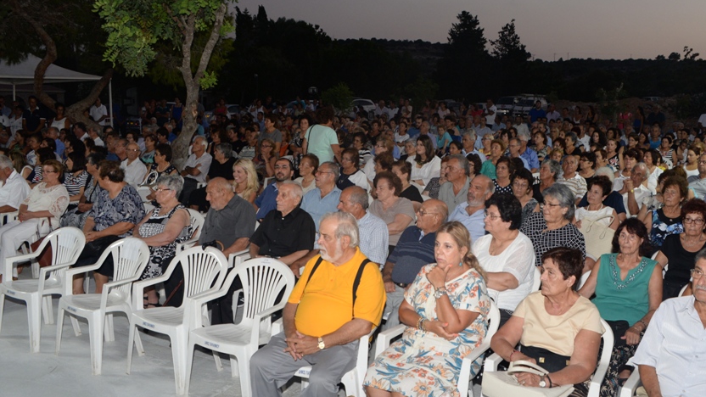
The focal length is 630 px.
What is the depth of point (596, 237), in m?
4.428
